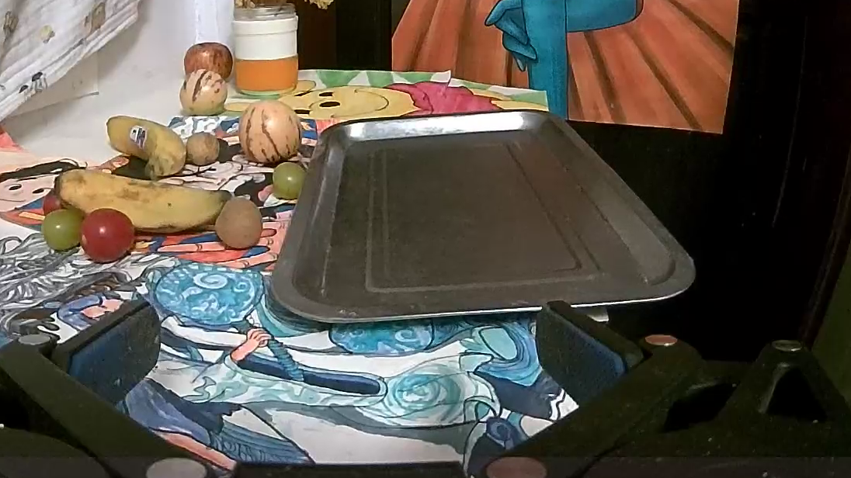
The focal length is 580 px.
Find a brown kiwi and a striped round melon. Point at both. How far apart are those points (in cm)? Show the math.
Brown kiwi: pixel (238, 221), depth ~ 32.1 cm
Striped round melon: pixel (270, 133), depth ~ 45.4 cm
Difference in the image plane ~ 5.7 cm
Depth difference = 45.4 - 32.1 = 13.3 cm
Distance = sqrt(difference in the image plane**2 + depth difference**2) = sqrt(5.7**2 + 13.3**2) = 14.5 cm
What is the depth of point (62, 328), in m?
0.229
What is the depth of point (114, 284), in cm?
27.7
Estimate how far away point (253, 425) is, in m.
0.195
